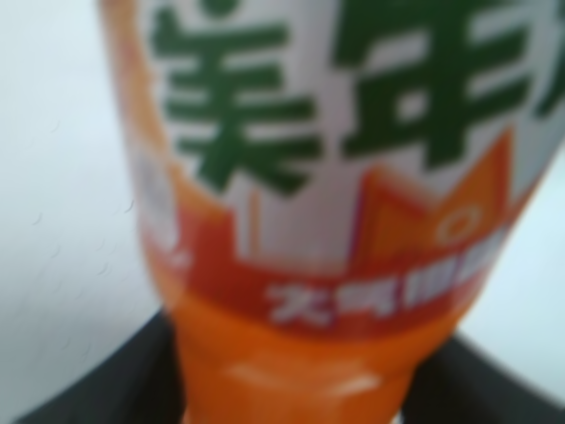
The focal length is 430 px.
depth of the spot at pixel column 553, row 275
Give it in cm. 21.0
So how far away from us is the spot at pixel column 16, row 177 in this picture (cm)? 22.3
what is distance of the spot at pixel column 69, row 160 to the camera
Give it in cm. 23.0
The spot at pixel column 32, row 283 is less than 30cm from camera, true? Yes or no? yes
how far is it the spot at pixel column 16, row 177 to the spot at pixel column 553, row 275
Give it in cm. 27.0
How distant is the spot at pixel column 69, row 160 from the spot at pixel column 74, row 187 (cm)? 1.8
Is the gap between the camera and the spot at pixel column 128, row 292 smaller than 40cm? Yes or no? yes
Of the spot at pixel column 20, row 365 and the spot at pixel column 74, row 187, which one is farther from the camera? spot at pixel column 74, row 187
